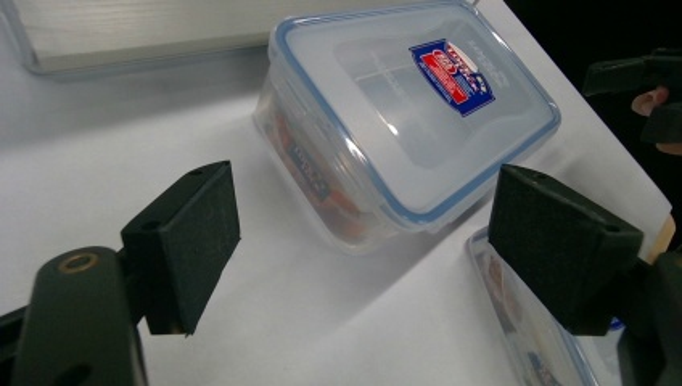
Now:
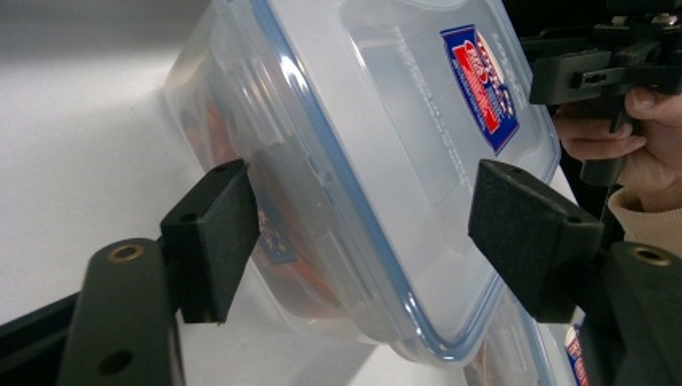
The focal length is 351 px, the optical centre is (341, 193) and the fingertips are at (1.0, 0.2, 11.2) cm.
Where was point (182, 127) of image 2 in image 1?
[265, 133]
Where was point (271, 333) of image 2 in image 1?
[329, 253]
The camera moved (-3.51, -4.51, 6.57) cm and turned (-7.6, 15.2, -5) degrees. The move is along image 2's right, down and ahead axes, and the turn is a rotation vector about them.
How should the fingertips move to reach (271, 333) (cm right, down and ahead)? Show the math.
In image 1: (329, 253)
Lens distortion: small
Corrected for the turn = (329, 253) rotated by (7.6, -15.2, 5) degrees = (230, 202)
Shift in y = 202 - 333 = -131 px
Pixels from centre = 202 - 193 = 9 px
Depth = (focal length * move down - pixels from centre * move ahead) / shift = (351 * (-4.51) - 9 * 6.57) / (-131) = (-1583.01 - 59.13) / (-131) = -1642.14 / (-131) = 12.5 cm
Right of the camera = (x - centre x) * depth / focal length = (271 - 341) * 12.5 / 351 = -2.5 cm
Down from the camera = (y - centre y) * depth / focal length = (333 - 193) * 12.5 / 351 = 5.0 cm
Offset = (right, down, depth) - fingertips = (-2.5, 5.0, 12.5) - (1.0, 0.2, 11.2) = (-3.5, 4.8, 1.3) cm
Between the fingers? no
